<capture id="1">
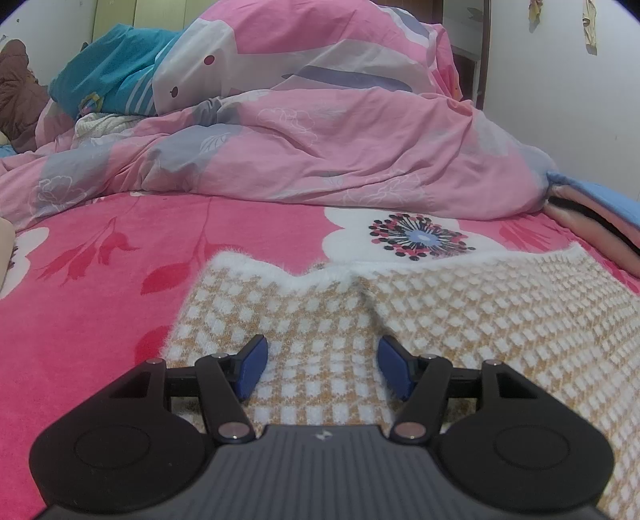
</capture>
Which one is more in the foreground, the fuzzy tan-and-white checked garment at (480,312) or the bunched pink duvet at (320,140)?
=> The fuzzy tan-and-white checked garment.
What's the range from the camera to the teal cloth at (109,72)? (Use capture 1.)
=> 41 cm.
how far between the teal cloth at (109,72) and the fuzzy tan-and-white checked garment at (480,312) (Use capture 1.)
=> 77 cm.
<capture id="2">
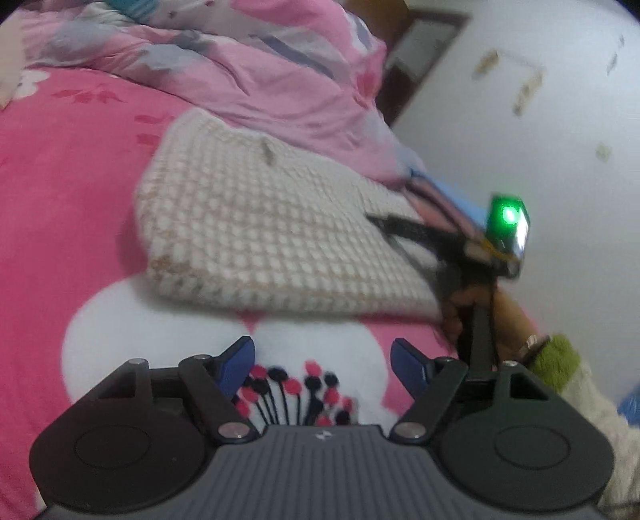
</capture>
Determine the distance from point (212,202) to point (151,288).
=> 7 cm.
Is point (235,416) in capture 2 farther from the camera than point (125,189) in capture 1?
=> No.
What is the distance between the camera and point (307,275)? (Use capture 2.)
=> 19 cm.
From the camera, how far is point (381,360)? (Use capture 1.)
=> 13 cm.
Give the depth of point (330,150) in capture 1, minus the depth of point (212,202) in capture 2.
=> 28 cm.
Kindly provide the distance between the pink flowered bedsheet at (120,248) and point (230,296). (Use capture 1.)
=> 21 cm.
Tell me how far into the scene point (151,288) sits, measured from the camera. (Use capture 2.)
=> 15 cm.
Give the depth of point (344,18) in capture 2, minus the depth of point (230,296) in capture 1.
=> 47 cm.
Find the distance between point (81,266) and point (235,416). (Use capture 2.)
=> 13 cm.
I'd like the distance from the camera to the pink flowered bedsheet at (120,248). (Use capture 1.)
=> 28 cm.
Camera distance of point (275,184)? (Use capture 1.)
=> 40 cm.
